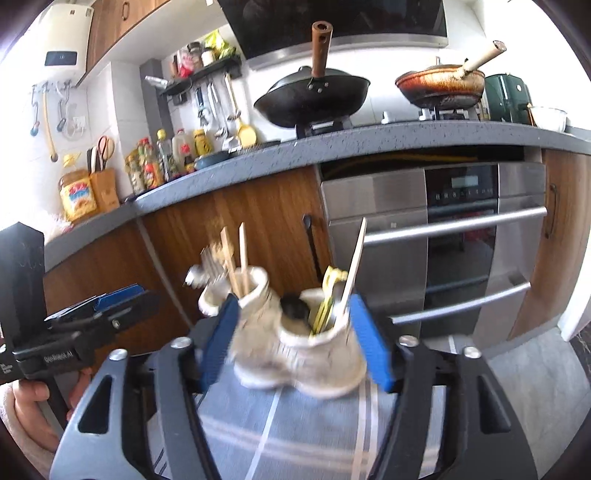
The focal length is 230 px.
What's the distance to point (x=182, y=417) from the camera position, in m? Roughly 0.043m.
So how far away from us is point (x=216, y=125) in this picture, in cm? Roughly 88.0cm.
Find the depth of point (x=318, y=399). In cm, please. Roughly 23.6cm.
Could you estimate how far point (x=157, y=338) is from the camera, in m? Roughly 0.502m.
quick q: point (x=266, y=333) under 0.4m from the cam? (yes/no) Yes.
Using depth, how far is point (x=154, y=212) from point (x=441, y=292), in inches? Roughly 28.8in.
